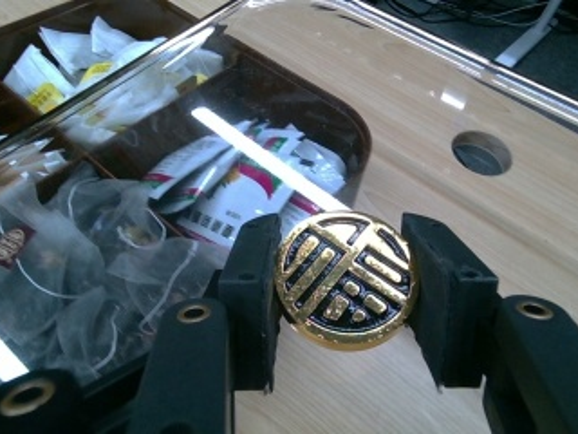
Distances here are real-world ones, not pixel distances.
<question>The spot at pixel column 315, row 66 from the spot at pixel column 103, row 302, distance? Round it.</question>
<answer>0.28 m.</answer>
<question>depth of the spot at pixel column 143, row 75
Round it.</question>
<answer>0.27 m.</answer>
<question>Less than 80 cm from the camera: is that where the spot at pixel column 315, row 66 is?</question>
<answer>Yes.</answer>
